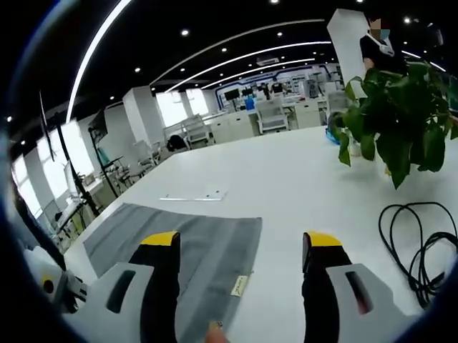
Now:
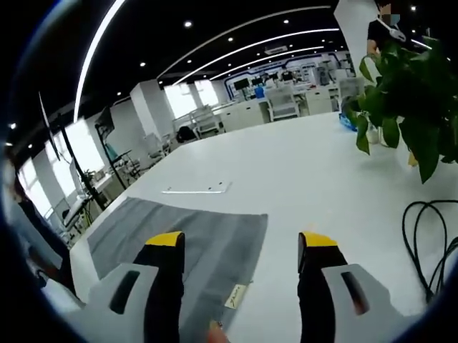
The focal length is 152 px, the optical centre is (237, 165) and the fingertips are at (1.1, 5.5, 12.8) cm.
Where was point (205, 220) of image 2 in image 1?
[206, 225]
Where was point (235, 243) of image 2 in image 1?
[234, 243]
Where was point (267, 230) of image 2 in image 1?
[262, 231]
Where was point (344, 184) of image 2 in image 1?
[327, 191]
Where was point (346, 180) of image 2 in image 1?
[329, 188]
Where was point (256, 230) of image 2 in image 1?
[252, 231]
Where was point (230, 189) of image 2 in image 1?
[227, 197]
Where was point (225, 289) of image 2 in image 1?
[226, 289]
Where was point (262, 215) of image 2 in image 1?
[258, 218]
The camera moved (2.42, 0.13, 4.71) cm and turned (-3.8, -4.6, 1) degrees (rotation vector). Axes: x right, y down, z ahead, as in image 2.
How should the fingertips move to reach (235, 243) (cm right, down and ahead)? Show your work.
Match in image 1: (234, 243)
Lens distortion: too large to triangulate
Estimated depth ≈ 24.1 cm
Right of the camera ≈ -0.4 cm
Down from the camera ≈ 13.6 cm
From the fingertips = (right, down, depth) - fingertips = (-0.4, 13.6, 24.1) - (1.1, 5.5, 12.8) = (-1.5, 8.1, 11.3) cm
Would the fingertips close on that exact spot? no
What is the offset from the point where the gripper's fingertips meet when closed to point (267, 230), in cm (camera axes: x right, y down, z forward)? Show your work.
Match in image 1: (262, 231)
Lens distortion: too large to triangulate
Estimated depth ≈ 24.4 cm
Right of the camera ≈ 5.2 cm
Down from the camera ≈ 11.2 cm
From the fingertips = (right, down, depth) - fingertips = (5.2, 11.2, 24.4) - (1.1, 5.5, 12.8) = (4.1, 5.7, 11.6) cm
Would the fingertips close on that exact spot? no
